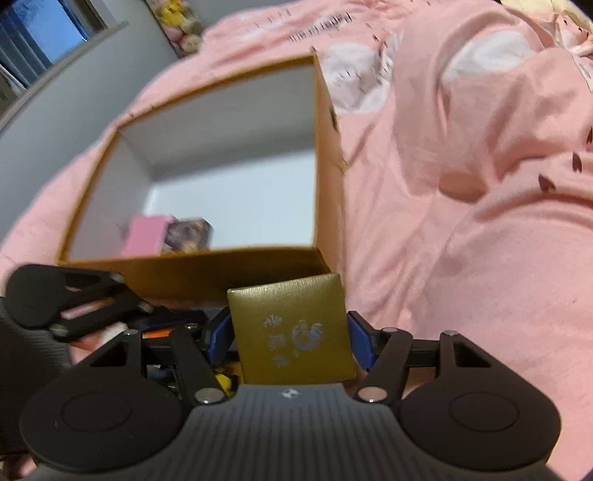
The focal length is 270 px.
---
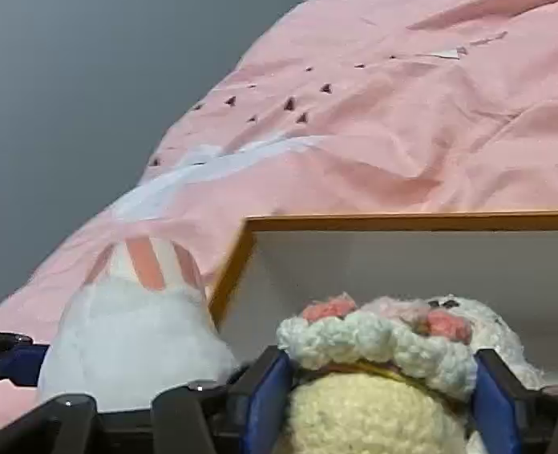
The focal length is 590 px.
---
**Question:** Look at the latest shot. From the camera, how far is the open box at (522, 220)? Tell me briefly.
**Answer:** Estimated at 10.1 inches.

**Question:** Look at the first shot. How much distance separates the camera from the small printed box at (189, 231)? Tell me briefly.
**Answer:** Roughly 11.9 inches.

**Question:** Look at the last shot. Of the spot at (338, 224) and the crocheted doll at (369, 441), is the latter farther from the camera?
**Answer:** Nope

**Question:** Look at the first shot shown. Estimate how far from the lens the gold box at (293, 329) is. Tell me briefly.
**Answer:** About 4.8 inches from the camera.

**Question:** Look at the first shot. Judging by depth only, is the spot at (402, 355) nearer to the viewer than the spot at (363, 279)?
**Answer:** Yep

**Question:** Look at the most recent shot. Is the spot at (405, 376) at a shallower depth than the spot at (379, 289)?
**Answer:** Yep

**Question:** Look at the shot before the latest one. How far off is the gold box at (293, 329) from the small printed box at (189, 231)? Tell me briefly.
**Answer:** Estimated: 8.8 inches.

